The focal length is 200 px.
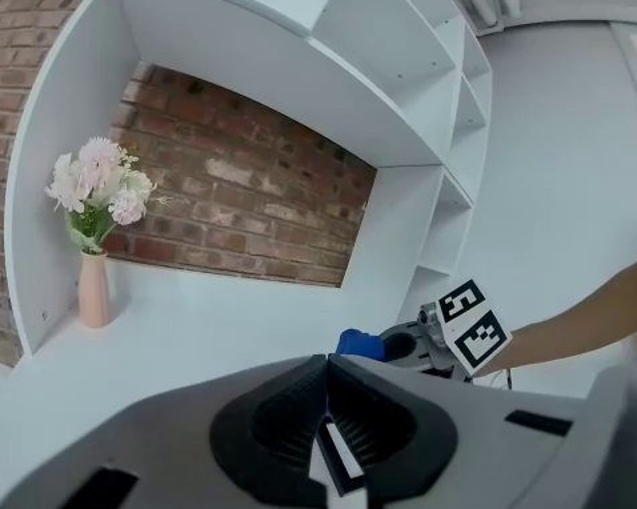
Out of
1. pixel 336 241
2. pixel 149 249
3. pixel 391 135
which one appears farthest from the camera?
pixel 336 241

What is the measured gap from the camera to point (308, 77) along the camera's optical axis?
285mm

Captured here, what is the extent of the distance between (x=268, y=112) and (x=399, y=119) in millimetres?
356

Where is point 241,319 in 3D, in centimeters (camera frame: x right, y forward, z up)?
(-20.3, 50.3, -17.0)

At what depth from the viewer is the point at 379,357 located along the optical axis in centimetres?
24.3

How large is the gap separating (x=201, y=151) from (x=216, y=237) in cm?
22.7

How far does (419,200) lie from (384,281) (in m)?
0.24

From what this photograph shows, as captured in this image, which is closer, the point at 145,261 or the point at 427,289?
the point at 145,261

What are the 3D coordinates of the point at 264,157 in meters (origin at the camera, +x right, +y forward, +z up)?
(-0.150, 0.517, 0.266)

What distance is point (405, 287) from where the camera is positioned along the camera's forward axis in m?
0.48

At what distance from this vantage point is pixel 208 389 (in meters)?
0.07

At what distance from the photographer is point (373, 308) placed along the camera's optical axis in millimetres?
552

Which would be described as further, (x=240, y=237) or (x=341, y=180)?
(x=341, y=180)

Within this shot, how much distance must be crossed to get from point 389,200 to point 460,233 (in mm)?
305

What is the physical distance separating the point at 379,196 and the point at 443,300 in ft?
1.44

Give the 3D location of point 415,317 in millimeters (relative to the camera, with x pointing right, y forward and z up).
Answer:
(369, 707, -244)

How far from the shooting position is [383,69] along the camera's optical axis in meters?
0.51

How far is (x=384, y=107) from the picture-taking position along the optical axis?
1.011 ft

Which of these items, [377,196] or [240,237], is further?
[377,196]

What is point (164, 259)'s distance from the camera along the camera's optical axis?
0.45 meters

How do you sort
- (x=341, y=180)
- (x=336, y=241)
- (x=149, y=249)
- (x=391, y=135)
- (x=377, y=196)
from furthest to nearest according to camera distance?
1. (x=336, y=241)
2. (x=341, y=180)
3. (x=377, y=196)
4. (x=149, y=249)
5. (x=391, y=135)

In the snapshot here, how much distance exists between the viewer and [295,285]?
583 mm

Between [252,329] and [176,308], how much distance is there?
19.9cm
